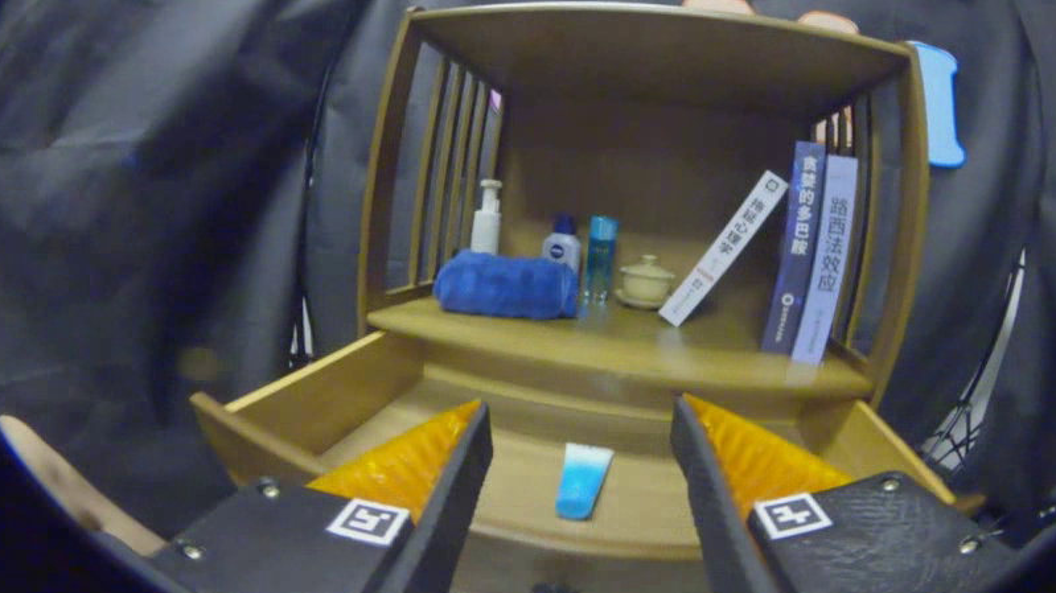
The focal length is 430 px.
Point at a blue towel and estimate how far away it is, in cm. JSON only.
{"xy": [497, 285], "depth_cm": 49.3}
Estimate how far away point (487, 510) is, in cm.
29.5
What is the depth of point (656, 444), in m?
0.420
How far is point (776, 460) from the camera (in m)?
0.093
